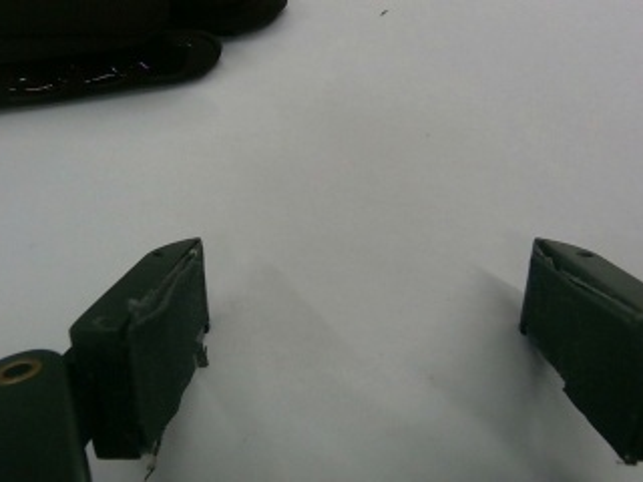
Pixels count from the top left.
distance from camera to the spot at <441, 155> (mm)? about 130 mm
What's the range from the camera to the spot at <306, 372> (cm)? about 10.1 cm
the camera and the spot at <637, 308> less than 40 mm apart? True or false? false
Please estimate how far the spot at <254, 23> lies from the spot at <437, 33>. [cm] about 6.6 cm
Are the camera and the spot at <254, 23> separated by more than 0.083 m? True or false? true
